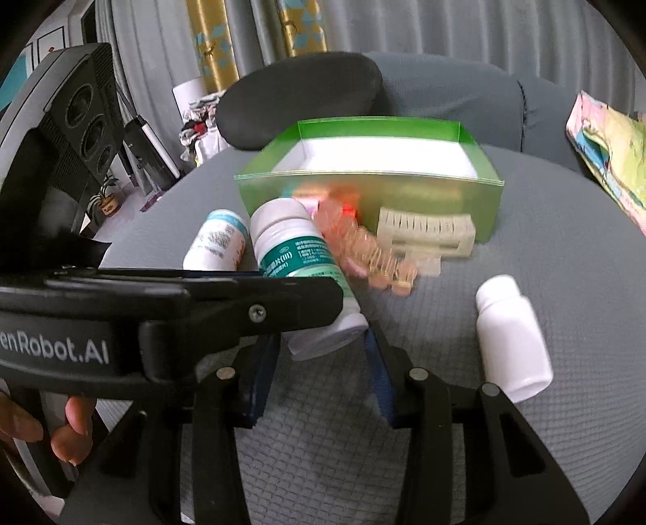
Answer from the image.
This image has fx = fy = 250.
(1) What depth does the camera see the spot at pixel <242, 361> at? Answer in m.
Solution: 0.084 m
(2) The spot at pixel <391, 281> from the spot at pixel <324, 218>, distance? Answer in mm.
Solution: 72 mm
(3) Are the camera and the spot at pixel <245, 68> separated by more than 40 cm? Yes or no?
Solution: yes
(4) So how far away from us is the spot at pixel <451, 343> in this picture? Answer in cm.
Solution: 15.5 cm
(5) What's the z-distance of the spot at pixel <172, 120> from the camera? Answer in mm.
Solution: 1126 mm
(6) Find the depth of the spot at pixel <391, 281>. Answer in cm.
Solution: 19.0 cm
